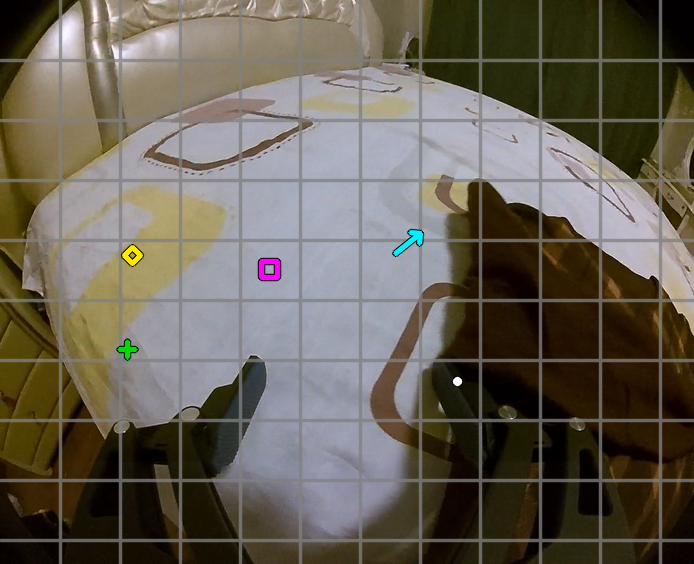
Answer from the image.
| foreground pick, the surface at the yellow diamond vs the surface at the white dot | The surface at the white dot. |
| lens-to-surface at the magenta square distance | 15.2 cm. |
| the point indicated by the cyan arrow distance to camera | 18.2 cm. |
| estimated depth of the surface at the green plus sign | 10.9 cm. |
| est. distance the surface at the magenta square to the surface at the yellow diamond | 12.1 cm. |
